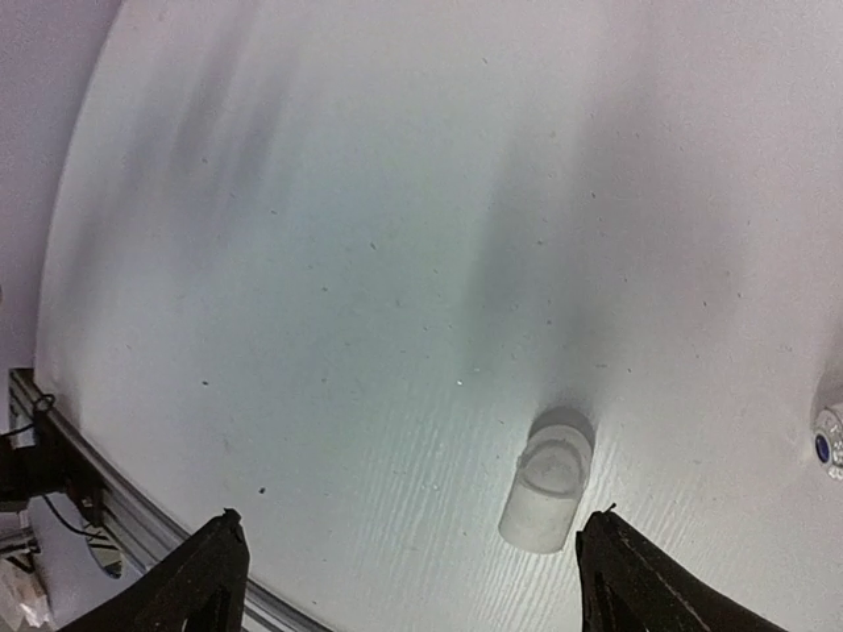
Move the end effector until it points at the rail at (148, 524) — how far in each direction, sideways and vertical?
Relative to where the gripper currently aims, the rail at (148, 524) lies 26.2 centimetres left and 25.9 centimetres down.
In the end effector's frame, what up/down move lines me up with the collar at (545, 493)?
The up/down offset of the collar at (545, 493) from the tool axis, in the gripper's own frame, is 6.0 centimetres down.
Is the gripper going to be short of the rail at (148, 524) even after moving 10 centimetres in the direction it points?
yep
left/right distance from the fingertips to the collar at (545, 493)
The horizontal offset in the image from the tool tip to the collar at (545, 493) is 5.5 centimetres right.
